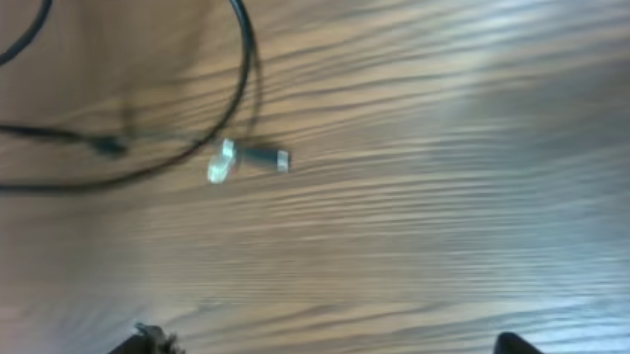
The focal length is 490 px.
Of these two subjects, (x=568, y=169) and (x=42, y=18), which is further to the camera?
(x=42, y=18)

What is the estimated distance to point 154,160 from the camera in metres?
0.342

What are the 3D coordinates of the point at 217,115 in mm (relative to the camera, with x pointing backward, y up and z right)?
(-302, 38, -59)

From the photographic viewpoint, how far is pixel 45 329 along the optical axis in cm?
50.7

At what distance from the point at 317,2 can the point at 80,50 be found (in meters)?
0.187

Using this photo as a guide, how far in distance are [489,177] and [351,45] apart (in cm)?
9.4

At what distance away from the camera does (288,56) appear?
0.866 ft

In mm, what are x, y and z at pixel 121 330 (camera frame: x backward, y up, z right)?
(-439, -136, -171)

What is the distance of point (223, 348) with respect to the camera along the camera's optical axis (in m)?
0.378

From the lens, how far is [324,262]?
0.301m

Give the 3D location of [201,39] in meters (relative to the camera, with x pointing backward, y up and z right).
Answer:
(-0.289, 0.080, -0.066)

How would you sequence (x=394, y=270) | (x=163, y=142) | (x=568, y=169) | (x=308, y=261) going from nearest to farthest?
1. (x=568, y=169)
2. (x=394, y=270)
3. (x=308, y=261)
4. (x=163, y=142)

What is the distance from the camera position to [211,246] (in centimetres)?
34.4

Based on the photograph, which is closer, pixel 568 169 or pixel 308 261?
pixel 568 169

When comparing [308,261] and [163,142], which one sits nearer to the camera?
[308,261]

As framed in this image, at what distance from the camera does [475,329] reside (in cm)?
26.5

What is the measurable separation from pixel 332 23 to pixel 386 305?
163 millimetres

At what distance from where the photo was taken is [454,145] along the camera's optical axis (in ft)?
0.775

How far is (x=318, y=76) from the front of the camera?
10.20 inches

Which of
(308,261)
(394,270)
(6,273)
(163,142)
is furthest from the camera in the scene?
(6,273)

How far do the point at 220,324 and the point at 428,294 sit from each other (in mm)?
171

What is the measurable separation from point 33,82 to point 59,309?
22.6 centimetres

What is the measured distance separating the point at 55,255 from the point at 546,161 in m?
0.417
